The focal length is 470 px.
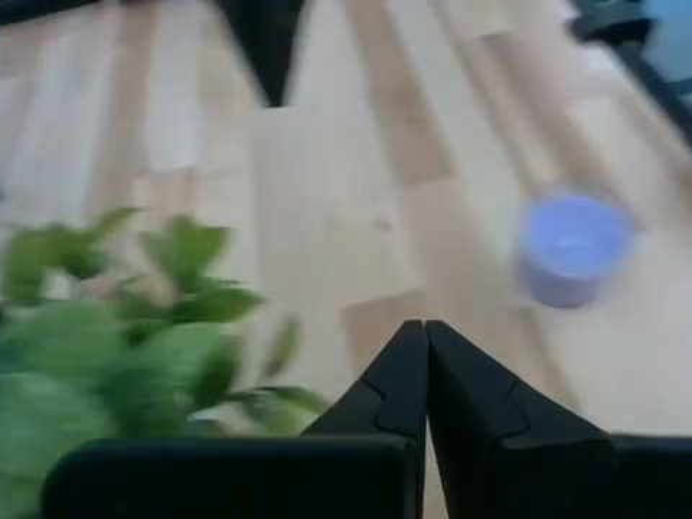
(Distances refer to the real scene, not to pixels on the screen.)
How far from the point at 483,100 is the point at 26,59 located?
45.5cm

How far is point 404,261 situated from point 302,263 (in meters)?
0.062

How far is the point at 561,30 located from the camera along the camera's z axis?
0.360 metres

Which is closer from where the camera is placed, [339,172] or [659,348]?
[659,348]

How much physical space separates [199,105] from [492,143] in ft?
0.785

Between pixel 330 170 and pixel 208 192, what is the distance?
0.087 meters

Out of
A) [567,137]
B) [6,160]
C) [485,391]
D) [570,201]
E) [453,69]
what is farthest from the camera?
[6,160]

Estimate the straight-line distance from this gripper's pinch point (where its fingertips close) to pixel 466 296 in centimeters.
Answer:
14.8

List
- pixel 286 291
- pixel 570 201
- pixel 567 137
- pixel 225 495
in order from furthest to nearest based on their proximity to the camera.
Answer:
1. pixel 567 137
2. pixel 286 291
3. pixel 570 201
4. pixel 225 495

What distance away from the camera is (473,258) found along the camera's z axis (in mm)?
261

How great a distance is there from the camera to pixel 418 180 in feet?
0.989

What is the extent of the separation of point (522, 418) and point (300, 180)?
10.94 inches

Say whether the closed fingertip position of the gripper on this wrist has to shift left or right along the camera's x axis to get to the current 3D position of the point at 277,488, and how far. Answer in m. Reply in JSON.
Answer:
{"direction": "left", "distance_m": 0.024}

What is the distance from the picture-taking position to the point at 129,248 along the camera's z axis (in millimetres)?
318

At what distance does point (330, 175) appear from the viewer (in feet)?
1.051

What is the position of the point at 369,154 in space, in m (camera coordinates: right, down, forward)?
(0.017, -0.072, 0.324)

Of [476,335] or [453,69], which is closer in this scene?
[476,335]

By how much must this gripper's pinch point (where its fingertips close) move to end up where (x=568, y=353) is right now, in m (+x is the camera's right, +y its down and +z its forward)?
(0.090, 0.026, 0.112)

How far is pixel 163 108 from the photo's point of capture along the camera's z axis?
0.401 m

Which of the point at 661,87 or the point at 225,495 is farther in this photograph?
the point at 661,87

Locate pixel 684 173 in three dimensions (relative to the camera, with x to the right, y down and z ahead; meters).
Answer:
(0.203, -0.052, 0.263)

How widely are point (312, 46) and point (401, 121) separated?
133 mm

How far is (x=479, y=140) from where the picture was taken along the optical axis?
0.311 meters

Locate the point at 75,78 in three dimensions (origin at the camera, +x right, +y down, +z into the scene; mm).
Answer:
(-251, -169, 455)

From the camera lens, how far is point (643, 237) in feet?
0.806

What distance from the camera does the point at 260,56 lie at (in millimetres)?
213

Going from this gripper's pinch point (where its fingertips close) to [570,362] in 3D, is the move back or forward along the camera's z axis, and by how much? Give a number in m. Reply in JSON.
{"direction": "forward", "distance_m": 0.110}
